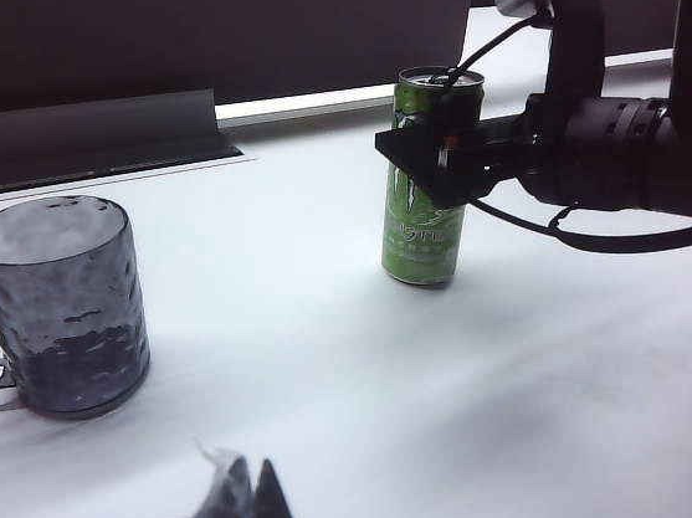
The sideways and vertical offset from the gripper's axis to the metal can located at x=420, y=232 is 8.7 cm to the right and 9.6 cm down.
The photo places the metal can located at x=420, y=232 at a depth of 39.1 cm.
